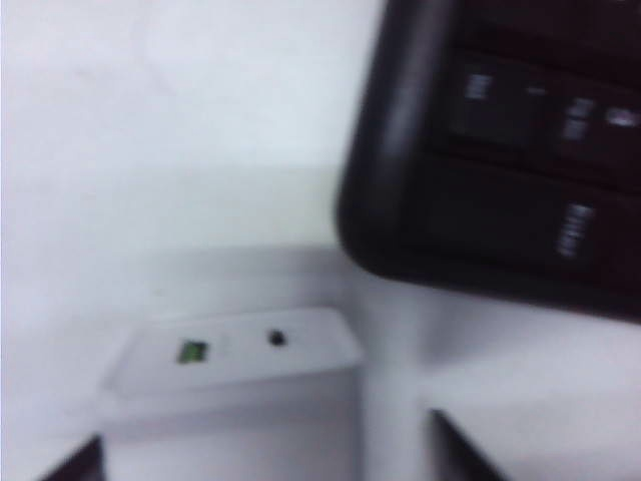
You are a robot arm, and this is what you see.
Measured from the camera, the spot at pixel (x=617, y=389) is 5.2 inches away.
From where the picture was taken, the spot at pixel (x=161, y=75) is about 3.6 inches away.
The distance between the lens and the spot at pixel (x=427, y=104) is 3.5 inches.
